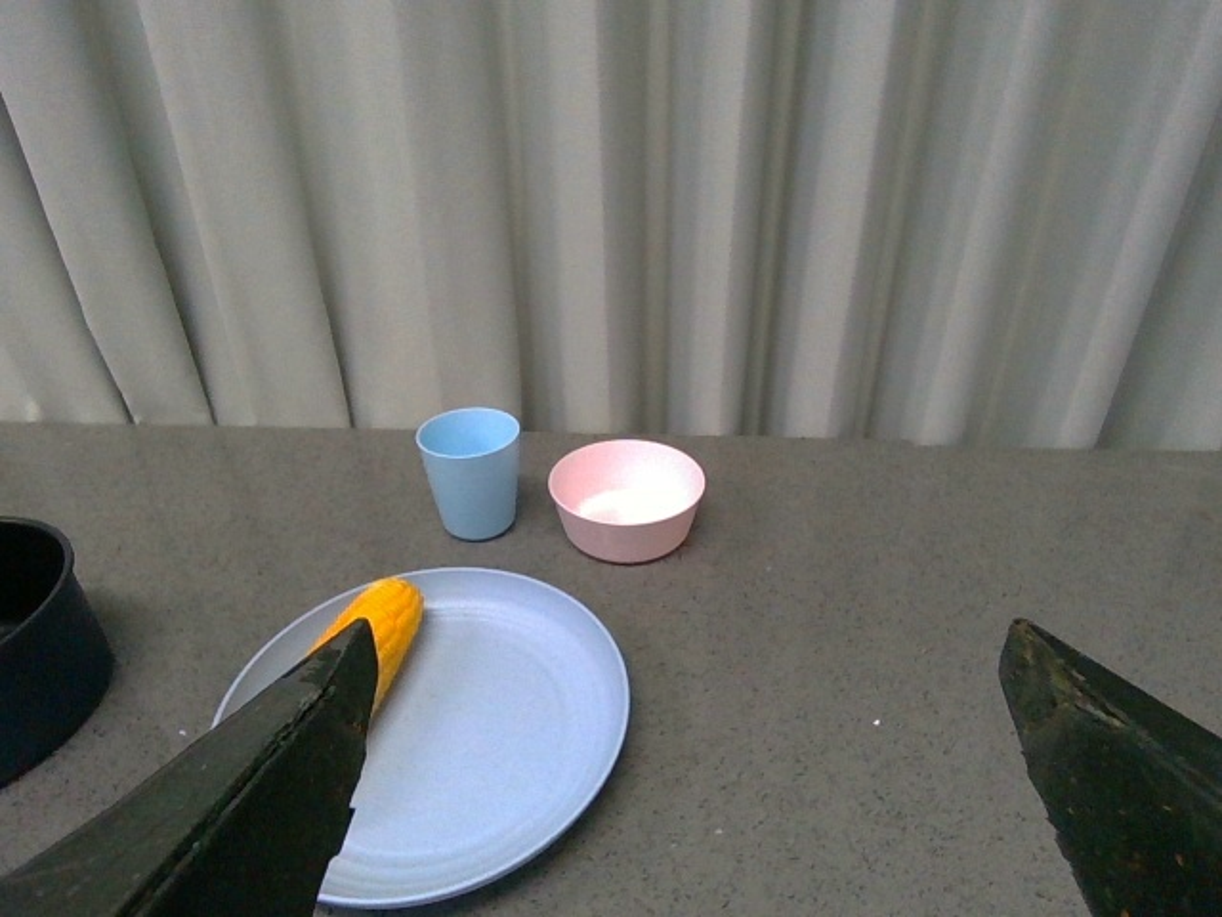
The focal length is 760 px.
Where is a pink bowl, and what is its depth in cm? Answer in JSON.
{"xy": [625, 495], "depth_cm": 63.6}
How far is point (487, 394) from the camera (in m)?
0.728
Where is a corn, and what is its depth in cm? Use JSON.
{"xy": [392, 602], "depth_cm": 46.7}
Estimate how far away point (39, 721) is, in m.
0.412
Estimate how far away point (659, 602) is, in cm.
52.4
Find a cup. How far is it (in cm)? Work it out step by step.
Pixel: (461, 482)
Opposite edges: (467, 407), (467, 539)
Size in the image = 539 - 407 = 132 px
Physical size ≈ 10.5 cm
Depth = focal length · physical size / size in the image = 760 · 10.5 / 132 = 60.5 cm
